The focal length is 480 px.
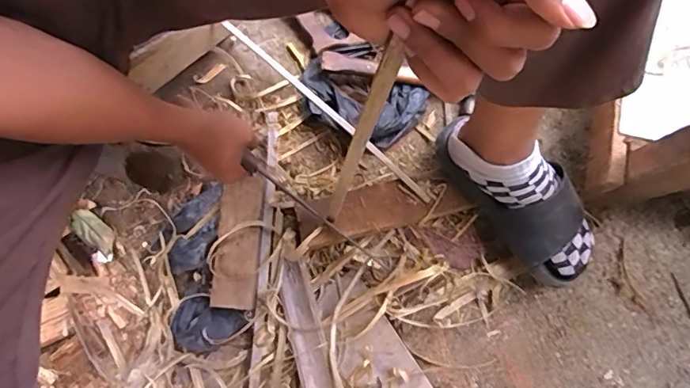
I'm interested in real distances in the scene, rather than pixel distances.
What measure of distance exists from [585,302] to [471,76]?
583mm

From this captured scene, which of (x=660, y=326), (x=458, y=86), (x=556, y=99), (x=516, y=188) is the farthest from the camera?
(x=660, y=326)

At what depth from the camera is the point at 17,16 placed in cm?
36.4

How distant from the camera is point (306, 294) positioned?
652 mm

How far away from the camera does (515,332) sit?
0.68 m

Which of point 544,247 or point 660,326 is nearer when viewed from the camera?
point 544,247

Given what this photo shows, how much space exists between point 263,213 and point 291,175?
3.43 inches

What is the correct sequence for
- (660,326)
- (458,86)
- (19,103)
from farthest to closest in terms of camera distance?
1. (660,326)
2. (19,103)
3. (458,86)

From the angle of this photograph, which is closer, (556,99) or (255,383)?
(556,99)

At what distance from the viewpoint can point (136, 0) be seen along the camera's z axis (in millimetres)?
419

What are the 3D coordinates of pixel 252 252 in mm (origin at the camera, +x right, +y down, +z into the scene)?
(-125, 79, 649)

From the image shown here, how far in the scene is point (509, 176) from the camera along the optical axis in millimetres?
585

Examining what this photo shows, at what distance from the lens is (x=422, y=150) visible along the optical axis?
743 mm

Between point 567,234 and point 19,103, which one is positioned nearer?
point 19,103

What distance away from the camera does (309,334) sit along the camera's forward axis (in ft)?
2.10

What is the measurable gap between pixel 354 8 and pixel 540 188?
0.44 m

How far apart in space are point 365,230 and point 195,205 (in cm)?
25.5

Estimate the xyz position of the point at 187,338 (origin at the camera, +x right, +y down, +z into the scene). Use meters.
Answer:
(-0.206, 0.189, 0.634)

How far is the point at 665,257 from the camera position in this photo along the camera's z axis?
71.1 centimetres

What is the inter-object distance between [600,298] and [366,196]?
1.221 ft

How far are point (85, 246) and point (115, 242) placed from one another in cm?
4.9

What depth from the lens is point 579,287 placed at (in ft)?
2.31

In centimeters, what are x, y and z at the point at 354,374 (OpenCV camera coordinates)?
(1.3, 24.3, 65.2)
